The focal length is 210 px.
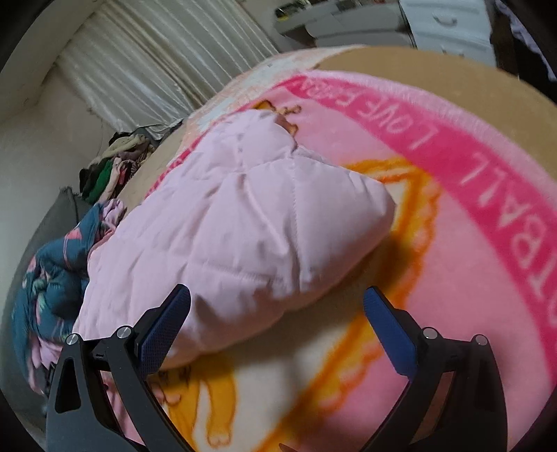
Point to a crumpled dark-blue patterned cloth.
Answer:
[52, 275]

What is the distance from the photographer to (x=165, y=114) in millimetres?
2096

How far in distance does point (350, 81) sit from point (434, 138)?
236 mm

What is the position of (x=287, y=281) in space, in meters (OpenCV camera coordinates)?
(0.005, 0.027, 0.108)

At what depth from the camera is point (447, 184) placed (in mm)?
137

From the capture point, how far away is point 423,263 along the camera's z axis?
12.3cm

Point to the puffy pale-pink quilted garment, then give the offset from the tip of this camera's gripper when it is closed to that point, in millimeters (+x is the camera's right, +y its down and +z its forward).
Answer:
(240, 223), offset (-22, -40, -9)

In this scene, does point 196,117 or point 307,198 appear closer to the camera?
point 307,198

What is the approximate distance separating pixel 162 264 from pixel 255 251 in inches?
3.14

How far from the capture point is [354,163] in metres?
0.210

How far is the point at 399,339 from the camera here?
0.068 meters

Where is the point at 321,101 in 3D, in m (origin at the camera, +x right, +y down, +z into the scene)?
(0.078, -0.224, 0.321)

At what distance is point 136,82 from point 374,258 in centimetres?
286.2

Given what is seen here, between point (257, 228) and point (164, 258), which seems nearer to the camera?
point (257, 228)

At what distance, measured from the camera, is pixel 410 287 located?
4.86 inches

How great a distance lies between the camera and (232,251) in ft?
0.382

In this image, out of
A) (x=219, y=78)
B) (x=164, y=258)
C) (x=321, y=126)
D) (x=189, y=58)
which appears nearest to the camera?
(x=164, y=258)

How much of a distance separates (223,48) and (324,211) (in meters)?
2.733

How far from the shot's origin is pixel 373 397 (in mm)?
97

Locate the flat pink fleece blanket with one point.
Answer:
(463, 243)
